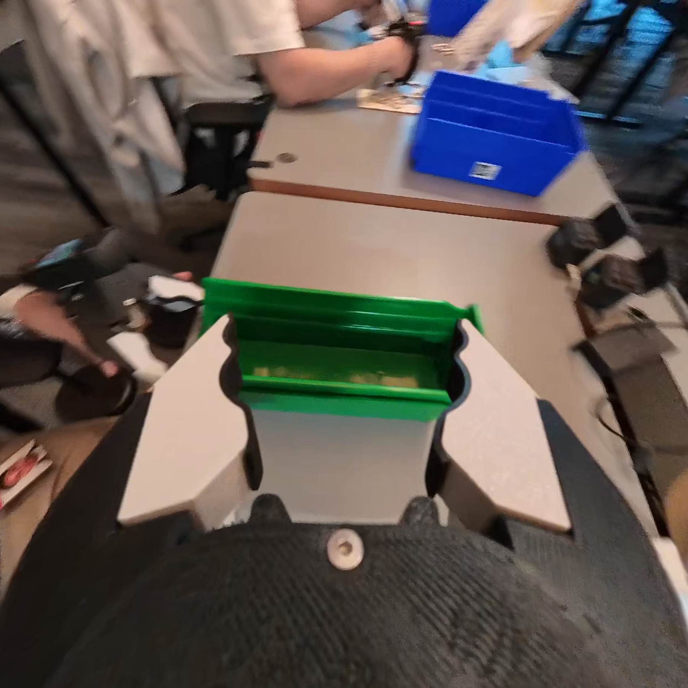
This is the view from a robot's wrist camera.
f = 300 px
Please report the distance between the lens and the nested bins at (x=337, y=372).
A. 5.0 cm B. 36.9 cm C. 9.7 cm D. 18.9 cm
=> B
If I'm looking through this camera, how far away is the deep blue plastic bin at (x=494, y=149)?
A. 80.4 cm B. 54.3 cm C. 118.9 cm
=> B
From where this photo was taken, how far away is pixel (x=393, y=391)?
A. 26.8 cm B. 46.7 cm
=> A
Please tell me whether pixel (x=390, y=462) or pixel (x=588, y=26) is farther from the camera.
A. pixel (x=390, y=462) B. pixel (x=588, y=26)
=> B
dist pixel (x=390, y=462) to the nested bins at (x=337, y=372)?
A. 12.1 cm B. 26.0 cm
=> A
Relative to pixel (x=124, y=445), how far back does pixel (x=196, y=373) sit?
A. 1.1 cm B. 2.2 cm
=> B
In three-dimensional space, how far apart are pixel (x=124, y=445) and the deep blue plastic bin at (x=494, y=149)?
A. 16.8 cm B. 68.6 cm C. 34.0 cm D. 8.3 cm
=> B
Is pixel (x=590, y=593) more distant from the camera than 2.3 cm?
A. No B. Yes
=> B
